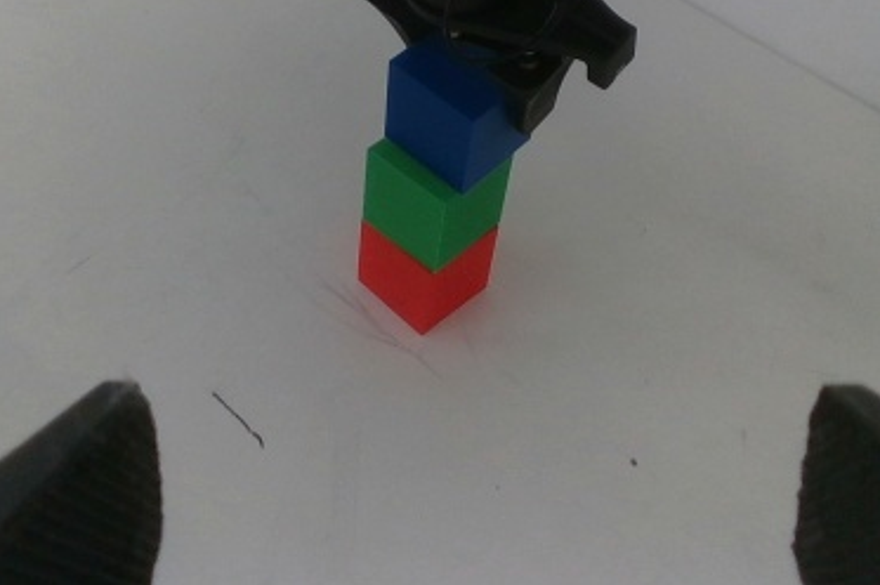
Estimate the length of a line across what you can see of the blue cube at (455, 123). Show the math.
Actual size ≈ 6.8 cm
Edges: (392, 60), (497, 165)
Apparent size = √((497 − 392)² + (165 − 60)²) = 148 px
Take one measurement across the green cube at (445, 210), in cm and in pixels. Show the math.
Actual size ≈ 6.6 cm
Edges: (366, 198), (499, 219)
Apparent size = √((499 − 366)² + (219 − 198)²) = 135 px
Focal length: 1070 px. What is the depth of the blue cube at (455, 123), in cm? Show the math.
Distance = focal length × actual size ÷ apparent size = 1070 × 6.8 ÷ 148 = 49.2 cm
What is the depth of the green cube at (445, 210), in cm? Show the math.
Distance = focal length × actual size ÷ apparent size = 1070 × 6.6 ÷ 135 = 52.3 cm
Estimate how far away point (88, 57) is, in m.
0.680
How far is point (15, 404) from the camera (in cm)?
51.2
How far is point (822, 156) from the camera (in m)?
0.686
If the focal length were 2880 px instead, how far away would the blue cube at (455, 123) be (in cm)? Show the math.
Distance = focal length × actual size ÷ apparent size = 2880 × 6.8 ÷ 148 = 132.3 cm
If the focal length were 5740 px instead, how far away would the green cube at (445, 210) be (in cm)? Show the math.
Distance = focal length × actual size ÷ apparent size = 5740 × 6.6 ÷ 135 = 280.6 cm
